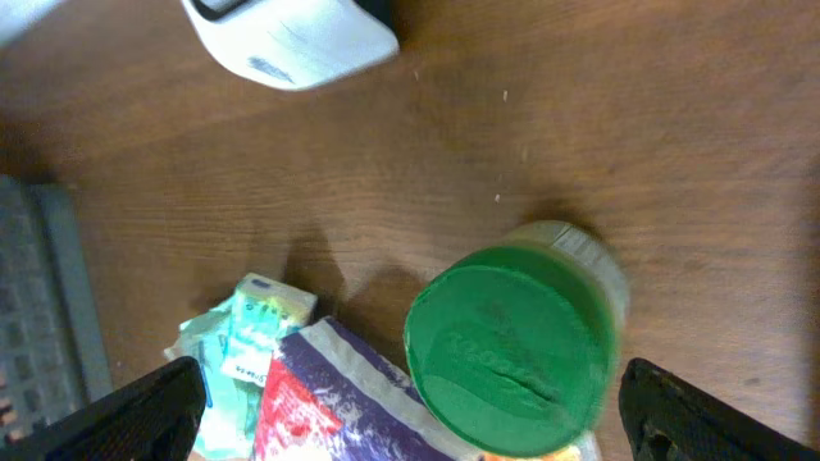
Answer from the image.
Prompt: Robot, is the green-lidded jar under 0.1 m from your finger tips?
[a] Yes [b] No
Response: [a]

